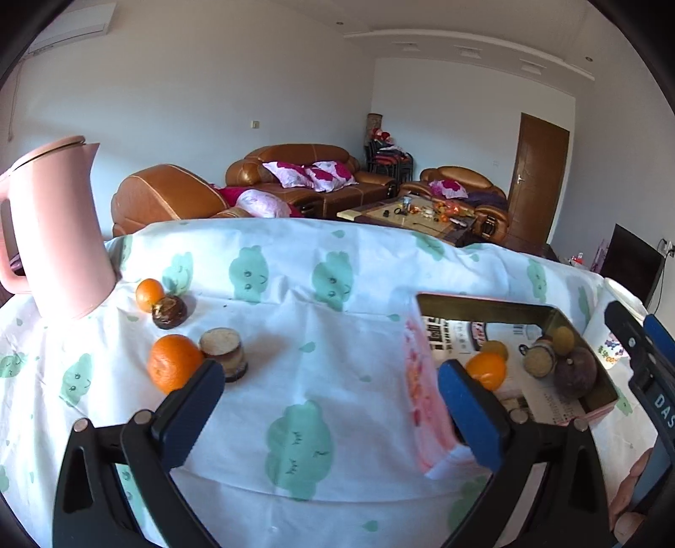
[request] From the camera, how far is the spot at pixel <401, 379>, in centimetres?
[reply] Somewhere near 19.3 centimetres.
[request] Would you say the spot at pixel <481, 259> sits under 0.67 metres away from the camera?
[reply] Yep
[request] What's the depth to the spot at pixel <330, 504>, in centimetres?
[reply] The depth is 10.8 centimetres.
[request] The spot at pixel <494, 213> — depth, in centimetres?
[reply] Its depth is about 264.9 centimetres.
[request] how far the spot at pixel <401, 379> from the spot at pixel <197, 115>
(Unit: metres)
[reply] The distance is about 2.589 metres.
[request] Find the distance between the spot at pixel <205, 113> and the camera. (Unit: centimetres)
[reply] Looks like 178.7 centimetres.
